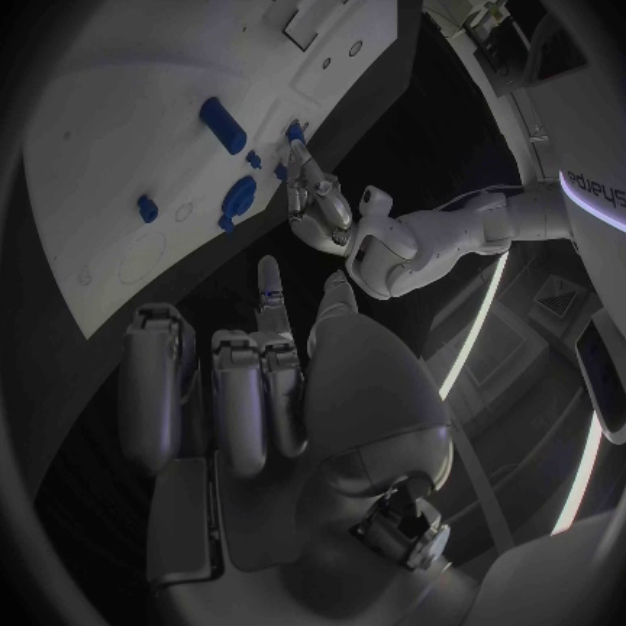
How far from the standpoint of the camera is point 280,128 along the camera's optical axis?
0.201m

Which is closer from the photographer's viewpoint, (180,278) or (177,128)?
(177,128)

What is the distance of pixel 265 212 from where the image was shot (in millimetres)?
454

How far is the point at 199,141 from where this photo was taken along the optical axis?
0.113 metres

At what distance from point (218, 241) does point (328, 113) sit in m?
0.275

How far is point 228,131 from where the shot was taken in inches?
3.92

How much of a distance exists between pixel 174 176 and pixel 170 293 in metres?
0.237

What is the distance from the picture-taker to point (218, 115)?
96 millimetres

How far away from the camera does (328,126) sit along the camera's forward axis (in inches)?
12.92

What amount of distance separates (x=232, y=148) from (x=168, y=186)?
0.214 feet

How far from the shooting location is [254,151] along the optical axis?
0.692 feet

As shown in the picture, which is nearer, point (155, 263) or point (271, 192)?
point (155, 263)

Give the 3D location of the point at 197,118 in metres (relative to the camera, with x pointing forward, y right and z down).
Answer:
(0.095, -0.080, -0.108)

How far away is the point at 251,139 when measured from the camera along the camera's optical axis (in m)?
0.186

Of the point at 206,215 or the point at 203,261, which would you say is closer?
the point at 206,215

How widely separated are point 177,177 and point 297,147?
0.158 m

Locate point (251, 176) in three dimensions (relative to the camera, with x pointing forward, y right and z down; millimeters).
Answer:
(254, -92, -163)

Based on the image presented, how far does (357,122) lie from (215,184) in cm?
44.7

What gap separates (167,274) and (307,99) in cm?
28.0

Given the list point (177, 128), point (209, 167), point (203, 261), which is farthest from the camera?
point (203, 261)

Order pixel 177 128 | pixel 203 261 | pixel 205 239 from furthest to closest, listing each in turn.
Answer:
pixel 203 261
pixel 205 239
pixel 177 128

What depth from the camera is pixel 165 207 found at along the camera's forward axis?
13.5 cm

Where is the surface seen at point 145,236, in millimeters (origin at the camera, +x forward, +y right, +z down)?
(146, -168, -61)
